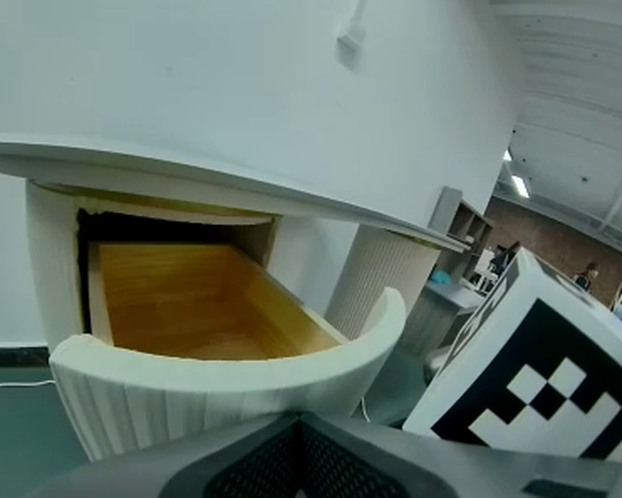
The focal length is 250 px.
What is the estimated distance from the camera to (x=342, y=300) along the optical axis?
83.7cm

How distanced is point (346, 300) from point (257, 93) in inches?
28.01

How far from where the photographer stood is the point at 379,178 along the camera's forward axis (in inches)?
44.84

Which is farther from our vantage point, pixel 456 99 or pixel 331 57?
pixel 456 99

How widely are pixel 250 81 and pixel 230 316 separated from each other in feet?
2.255

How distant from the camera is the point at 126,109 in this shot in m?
0.533

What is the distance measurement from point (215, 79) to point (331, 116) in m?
0.416

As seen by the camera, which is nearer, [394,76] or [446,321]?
[394,76]

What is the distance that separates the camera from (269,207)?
207 mm

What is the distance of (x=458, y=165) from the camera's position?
149.4 cm

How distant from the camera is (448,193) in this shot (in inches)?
56.83

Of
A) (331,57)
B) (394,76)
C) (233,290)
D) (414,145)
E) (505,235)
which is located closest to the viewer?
(233,290)

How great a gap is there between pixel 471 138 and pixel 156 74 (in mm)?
1722

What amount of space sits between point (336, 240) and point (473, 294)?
1.265 meters

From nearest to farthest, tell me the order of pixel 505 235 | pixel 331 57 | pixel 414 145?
pixel 331 57 → pixel 414 145 → pixel 505 235

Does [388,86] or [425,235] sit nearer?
[425,235]

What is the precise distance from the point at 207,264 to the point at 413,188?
1217mm

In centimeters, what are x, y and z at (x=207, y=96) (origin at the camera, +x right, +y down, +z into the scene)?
(-28.0, -43.7, 64.0)

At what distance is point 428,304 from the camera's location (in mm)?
1440

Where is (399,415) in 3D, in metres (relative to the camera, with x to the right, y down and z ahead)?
(0.425, 0.747, 0.985)

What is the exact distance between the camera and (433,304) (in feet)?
4.653

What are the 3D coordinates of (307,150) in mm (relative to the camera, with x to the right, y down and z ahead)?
(-9, -351, 887)

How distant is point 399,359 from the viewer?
55.10 inches
